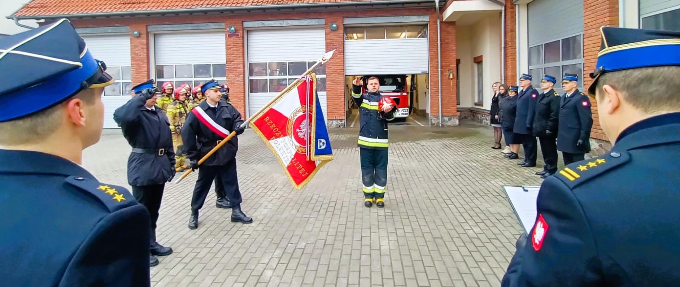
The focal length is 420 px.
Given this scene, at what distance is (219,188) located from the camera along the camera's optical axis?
6.68 metres

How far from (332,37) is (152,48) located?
333 inches

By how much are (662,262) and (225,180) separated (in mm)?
5232

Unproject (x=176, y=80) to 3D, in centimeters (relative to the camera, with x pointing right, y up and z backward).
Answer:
(-765, 294, -1981)

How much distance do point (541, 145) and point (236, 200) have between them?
6.04 meters

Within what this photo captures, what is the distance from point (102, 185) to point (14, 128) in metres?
0.28

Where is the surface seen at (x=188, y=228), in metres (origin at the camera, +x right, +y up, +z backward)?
(-2.01, -1.13, -5.60)

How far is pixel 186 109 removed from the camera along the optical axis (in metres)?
10.6

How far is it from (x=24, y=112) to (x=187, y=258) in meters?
3.73

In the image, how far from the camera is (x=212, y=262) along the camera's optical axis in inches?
173

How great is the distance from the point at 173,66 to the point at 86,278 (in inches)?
800

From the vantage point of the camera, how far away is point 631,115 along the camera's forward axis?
4.22ft

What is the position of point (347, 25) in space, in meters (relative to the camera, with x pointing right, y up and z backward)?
(0.32, 5.13, -18.33)

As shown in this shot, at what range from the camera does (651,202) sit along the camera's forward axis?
3.47 feet

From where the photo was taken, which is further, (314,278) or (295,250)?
(295,250)

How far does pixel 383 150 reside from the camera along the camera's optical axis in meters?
6.32

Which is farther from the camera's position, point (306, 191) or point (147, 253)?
point (306, 191)

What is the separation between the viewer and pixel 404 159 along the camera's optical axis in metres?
10.7

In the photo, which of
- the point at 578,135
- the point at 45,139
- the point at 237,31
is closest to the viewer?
the point at 45,139

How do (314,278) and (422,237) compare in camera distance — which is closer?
(314,278)

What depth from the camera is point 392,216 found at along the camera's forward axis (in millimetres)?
5990

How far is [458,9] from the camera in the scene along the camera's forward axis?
51.8 feet

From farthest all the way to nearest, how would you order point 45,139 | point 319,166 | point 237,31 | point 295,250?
point 237,31, point 319,166, point 295,250, point 45,139
